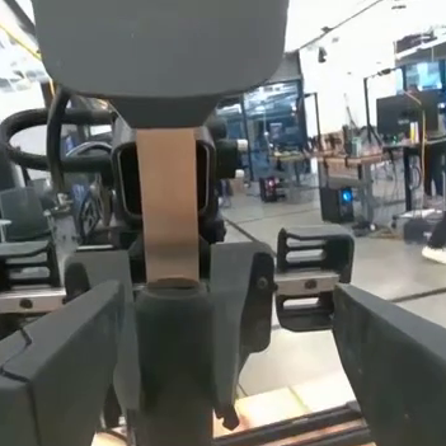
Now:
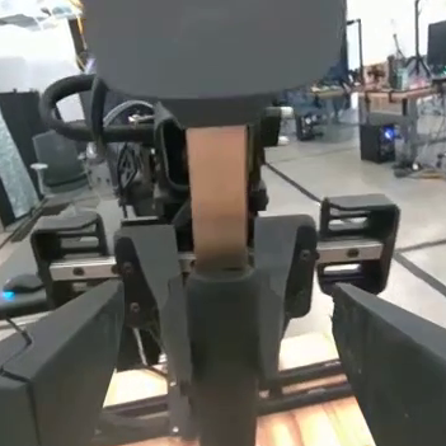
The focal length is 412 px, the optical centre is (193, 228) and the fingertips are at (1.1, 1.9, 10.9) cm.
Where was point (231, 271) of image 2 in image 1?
[183, 290]
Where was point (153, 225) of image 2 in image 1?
[107, 251]
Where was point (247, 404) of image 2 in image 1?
[205, 437]
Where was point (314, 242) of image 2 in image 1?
[271, 271]
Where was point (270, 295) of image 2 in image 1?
[224, 322]
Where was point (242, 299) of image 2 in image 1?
[194, 320]
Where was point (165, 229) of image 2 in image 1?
[119, 253]
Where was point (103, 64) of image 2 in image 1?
[54, 61]
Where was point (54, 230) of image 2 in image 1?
[2, 257]
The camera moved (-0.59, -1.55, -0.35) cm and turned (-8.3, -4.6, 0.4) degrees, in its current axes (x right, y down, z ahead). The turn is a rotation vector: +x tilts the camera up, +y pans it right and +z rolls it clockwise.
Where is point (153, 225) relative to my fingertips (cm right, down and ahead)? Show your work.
In image 1: (107, 251)
Lens distortion: small
Corrected for the turn = (107, 251) rotated by (8.3, 4.6, -0.4) degrees = (141, 192)
Parallax in y = 192 - 225 = -33 px
Pixels from centre = 192 - 228 = -36 px
Depth = (focal length * move down - pixels from centre * move ahead) / parallax = (412 * (-1.55) - (-36) * (-0.35)) / (-33) = (-638.6 - 12.6) / (-33) = -651.2 / (-33) = 19.7 cm
Right of the camera = (x - centre x) * depth / focal length = (153 - 193) * 19.7 / 412 = -1.9 cm
Down from the camera = (y - centre y) * depth / focal length = (225 - 228) * 19.7 / 412 = -0.1 cm
Offset = (right, down, depth) - fingertips = (-1.9, -0.1, 19.7) - (1.1, 1.9, 10.9) = (-3.0, -2.0, 8.8) cm
If I closed now, would that point be between the fingertips? no
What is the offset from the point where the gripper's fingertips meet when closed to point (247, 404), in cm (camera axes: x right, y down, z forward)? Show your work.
In image 1: (205, 437)
Lens distortion: small
Corrected for the turn = (205, 437) rotated by (8.3, 4.6, -0.4) degrees = (238, 367)
Parallax in y = 367 - 404 = -37 px
Pixels from centre = 367 - 228 = 139 px
Depth = (focal length * move down - pixels from centre * move ahead) / parallax = (412 * (-1.55) - 139 * (-0.35)) / (-37) = (-638.6 - (-48.65)) / (-37) = -589.95 / (-37) = 15.9 cm
Right of the camera = (x - centre x) * depth / focal length = (247 - 193) * 15.9 / 412 = 2.1 cm
Down from the camera = (y - centre y) * depth / focal length = (404 - 228) * 15.9 / 412 = 6.8 cm
Offset = (right, down, depth) - fingertips = (2.1, 6.8, 15.9) - (1.1, 1.9, 10.9) = (1.0, 4.9, 5.0) cm
If I closed now, would that point be between the fingertips? no
